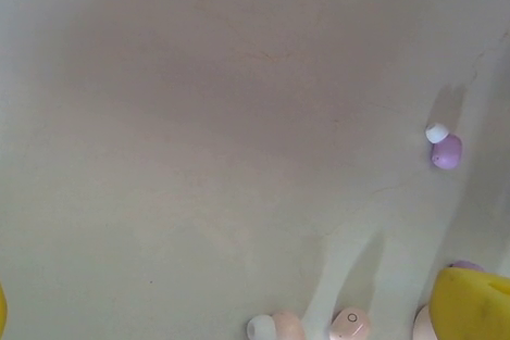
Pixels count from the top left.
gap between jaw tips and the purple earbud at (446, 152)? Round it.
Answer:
8 inches
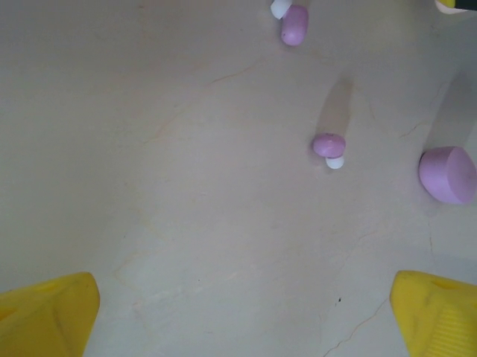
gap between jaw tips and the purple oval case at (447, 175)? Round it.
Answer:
9 inches
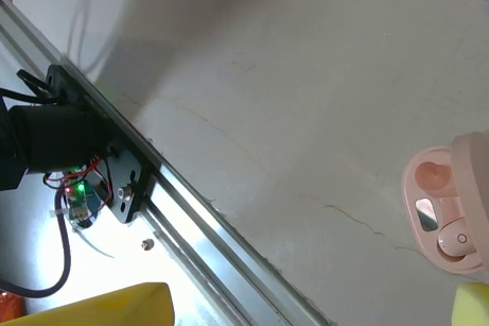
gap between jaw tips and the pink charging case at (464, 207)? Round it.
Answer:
3 inches
